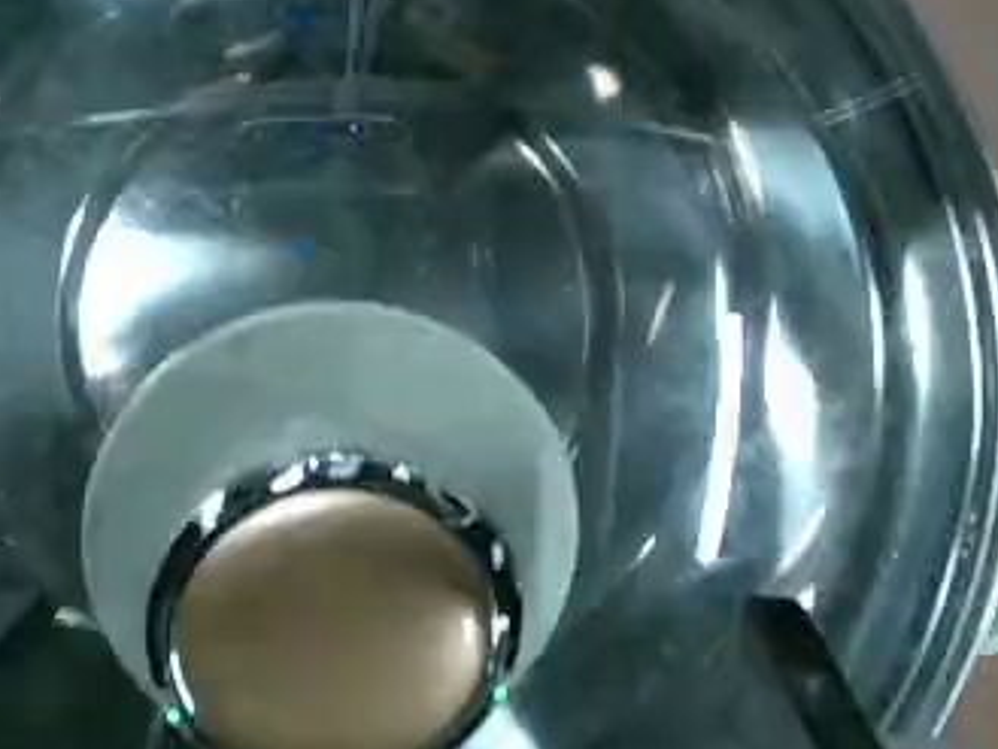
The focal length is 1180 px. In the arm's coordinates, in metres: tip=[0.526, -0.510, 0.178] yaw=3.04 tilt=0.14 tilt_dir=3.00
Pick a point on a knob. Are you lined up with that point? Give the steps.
Knob: pixel (335, 623)
Spot straight below the gripper: (404, 616)
Offset right in the image ≈ -0.009 m
Offset up in the image ≈ 0.012 m
Image right, in the arm's axes = (cos(yaw), sin(yaw)) = (cos(3.04), sin(3.04)) = (-0.995, 0.101)
Image up, in the arm's axes = (-sin(yaw), cos(yaw)) = (-0.101, -0.995)
Move = offset right · image right + offset up · image up = -0.009 · (-0.995, 0.101) + 0.012 · (-0.101, -0.995) = (0.008, -0.013) m
Target = tip + move = (0.526, -0.510) + (0.008, -0.013) = (0.534, -0.523) m
Length of the move = √(0.008² + (-0.013)²) = 0.015 m
Lined up (within 0.02 m)? 0.015 < 0.02, so yes
